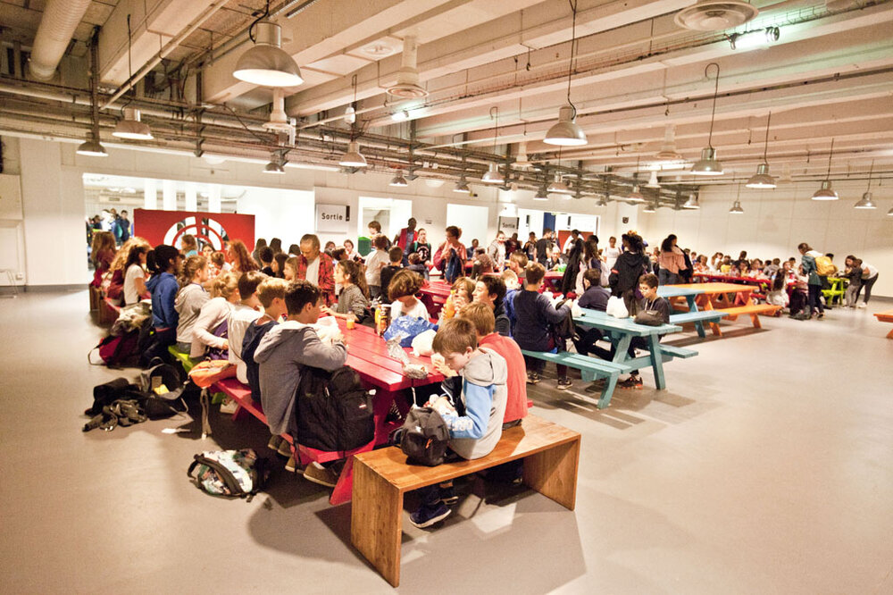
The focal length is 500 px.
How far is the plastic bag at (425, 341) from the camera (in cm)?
356.8
